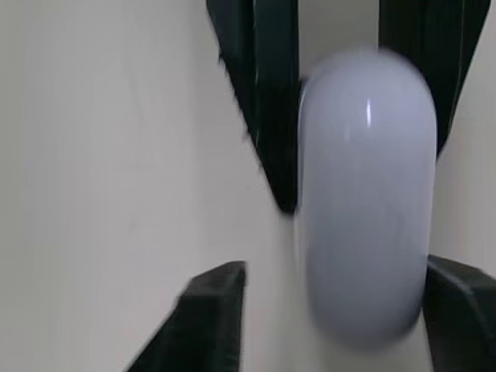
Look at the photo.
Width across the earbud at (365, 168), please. Looks like 2.2 cm.
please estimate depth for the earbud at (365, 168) Around 7.9 cm.
